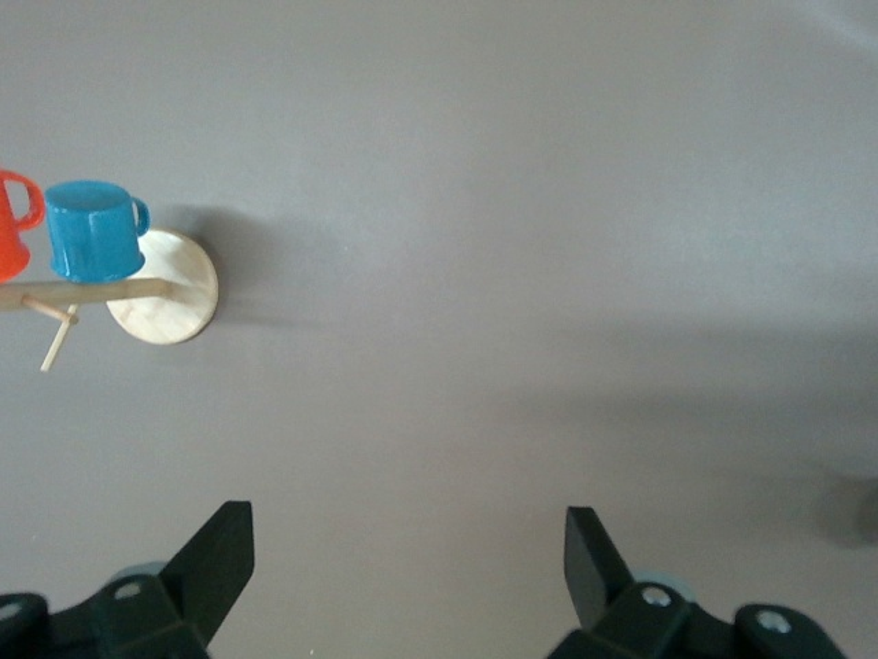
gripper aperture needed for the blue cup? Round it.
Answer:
9 centimetres
